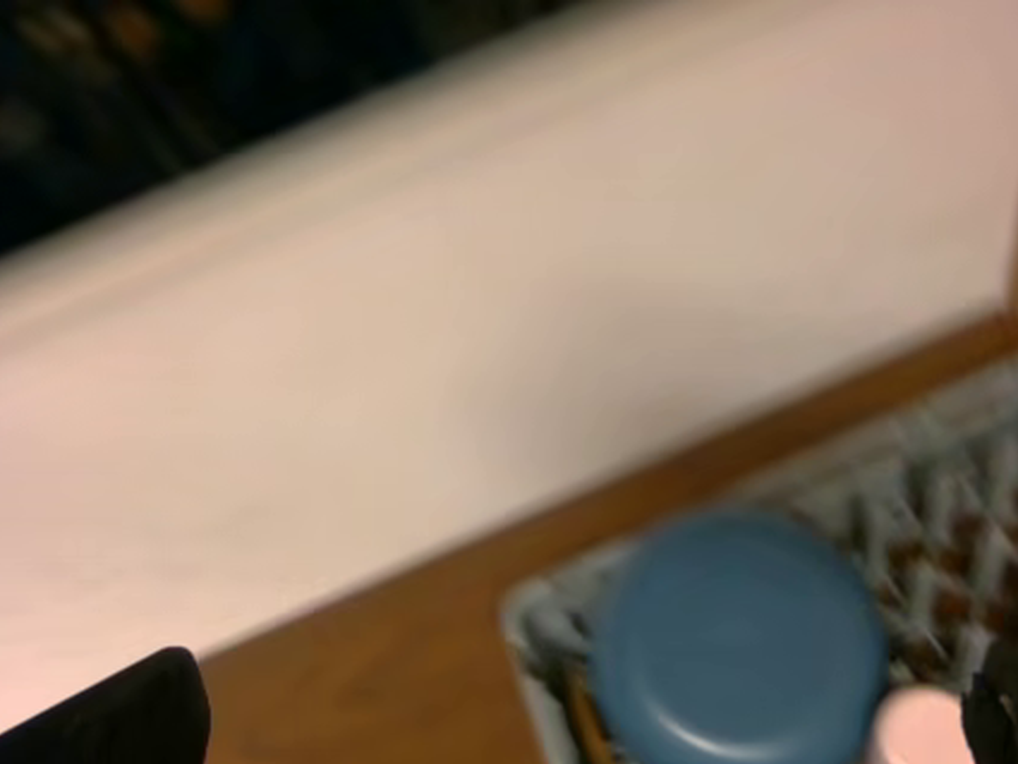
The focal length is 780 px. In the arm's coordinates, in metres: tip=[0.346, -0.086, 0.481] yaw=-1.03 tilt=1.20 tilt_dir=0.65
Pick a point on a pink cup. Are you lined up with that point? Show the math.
Pink cup: pixel (920, 753)
Going straight down, the gripper lands: below the image
Offset right in the image: about 0.088 m
Offset up in the image: about 0.123 m
Image right, in the arm's axes = (cos(yaw), sin(yaw)) = (cos(-1.03), sin(-1.03)) = (0.515, -0.857)
Image up, in the arm's axes = (-sin(yaw), cos(yaw)) = (0.857, 0.515)
Move = offset right * image right + offset up * image up = 0.088 * (0.515, -0.857) + 0.123 * (0.857, 0.515) = (0.151, -0.012) m
Target = tip + move = (0.346, -0.086) + (0.151, -0.012) = (0.497, -0.098) m
Distance to move = sqrt(0.151^2 + (-0.012)^2) = 0.151 m
Lined up (within 0.02 m)? 0.151 >= 0.02, so no
